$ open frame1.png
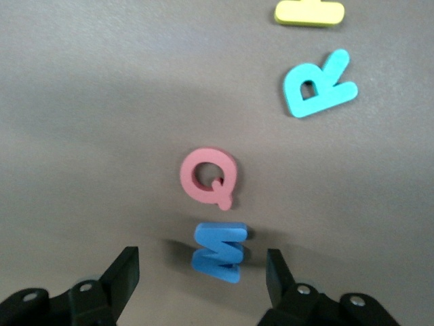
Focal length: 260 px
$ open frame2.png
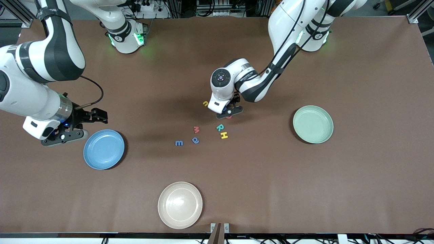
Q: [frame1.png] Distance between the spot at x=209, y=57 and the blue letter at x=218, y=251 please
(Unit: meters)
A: It's about 0.112 m.
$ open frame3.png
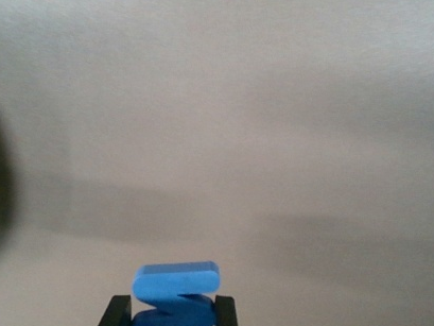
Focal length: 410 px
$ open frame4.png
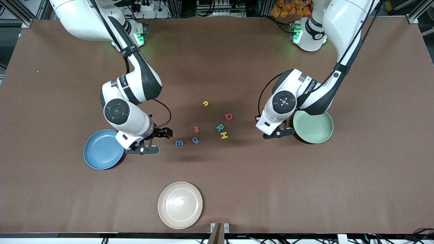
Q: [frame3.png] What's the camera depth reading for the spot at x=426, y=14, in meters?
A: I'd estimate 0.208 m.
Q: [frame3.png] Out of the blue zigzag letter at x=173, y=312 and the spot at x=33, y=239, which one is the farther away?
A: It's the spot at x=33, y=239.
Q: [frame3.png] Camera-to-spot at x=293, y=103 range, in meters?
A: 0.225 m from the camera.
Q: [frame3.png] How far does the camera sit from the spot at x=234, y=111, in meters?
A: Somewhere near 0.228 m.
